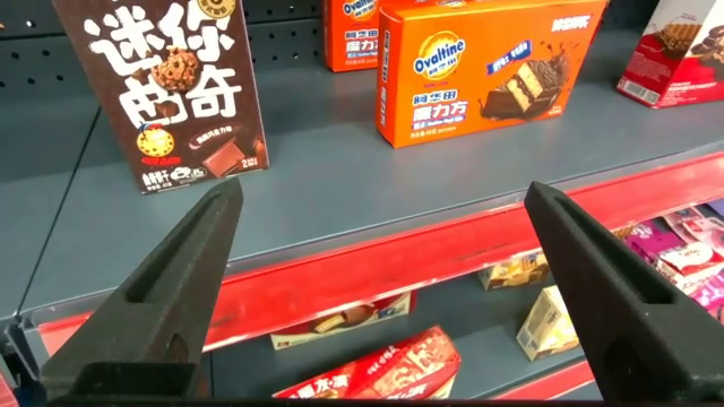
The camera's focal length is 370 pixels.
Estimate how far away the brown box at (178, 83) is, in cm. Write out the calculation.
True span: about 9.2 cm
Edge pixels: (99, 97), (253, 71)
Span in the image = sqrt((253 - 99)^2 + (97 - 71)^2) = 156 px
Distance = focal length * true span / span in the image = 370 * 9.2 / 156 = 21.8 cm
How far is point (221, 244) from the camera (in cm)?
10.3
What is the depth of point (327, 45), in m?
0.440
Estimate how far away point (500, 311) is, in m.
0.689
